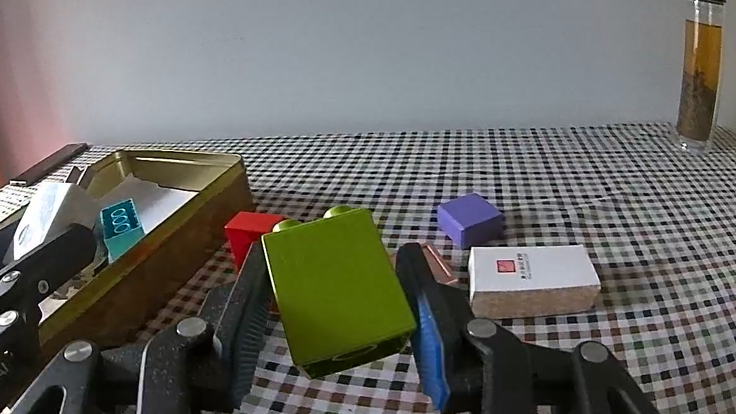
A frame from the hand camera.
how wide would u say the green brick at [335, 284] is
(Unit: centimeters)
Approximately 3.1 centimeters.

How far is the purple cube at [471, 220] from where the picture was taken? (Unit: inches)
Approximately 10.1 inches.

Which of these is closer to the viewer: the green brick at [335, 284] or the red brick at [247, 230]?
The green brick.

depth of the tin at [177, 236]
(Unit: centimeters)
Approximately 25.2 centimeters.

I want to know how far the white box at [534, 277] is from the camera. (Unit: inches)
Approximately 7.3 inches.

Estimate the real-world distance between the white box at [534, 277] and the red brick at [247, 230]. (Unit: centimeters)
Approximately 16.2 centimeters.

